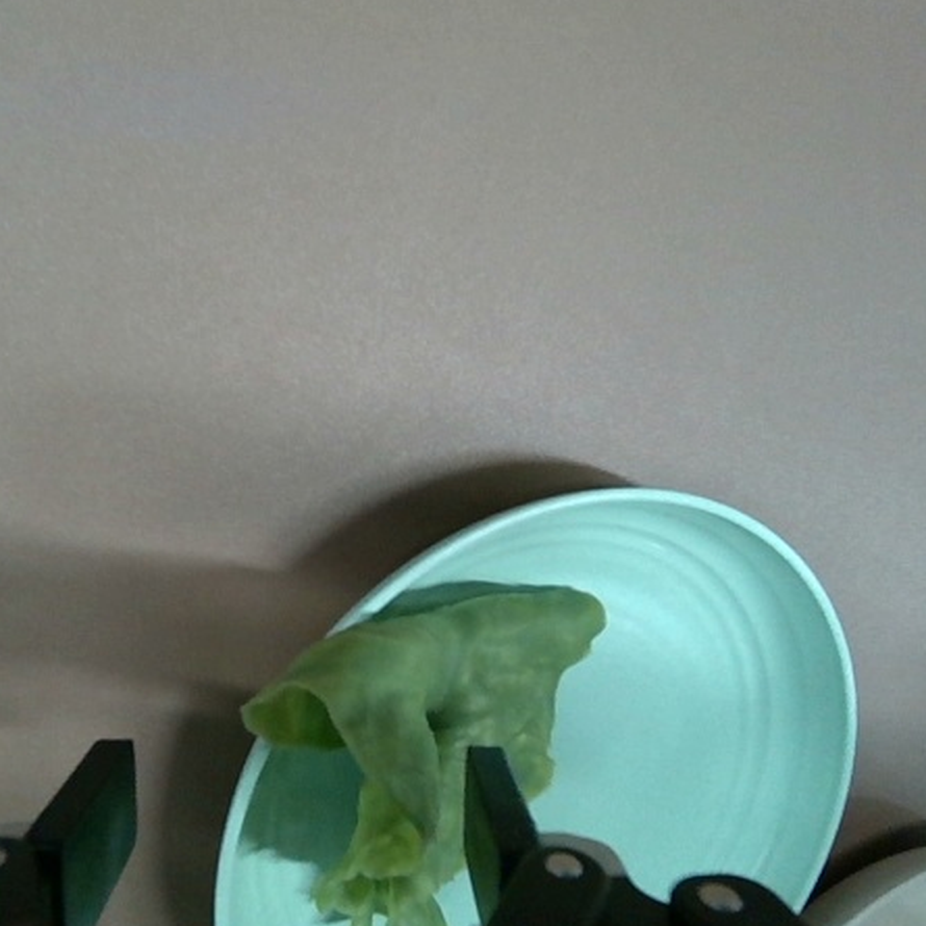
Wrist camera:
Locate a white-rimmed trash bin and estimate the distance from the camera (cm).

I can't answer that: there isn't a white-rimmed trash bin in the photo.

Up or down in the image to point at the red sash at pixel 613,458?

No red sash in view, so I can't say.

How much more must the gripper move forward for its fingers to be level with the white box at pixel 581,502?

No white box in view, so I can't say.

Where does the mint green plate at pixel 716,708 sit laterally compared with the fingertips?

12.3 cm right.

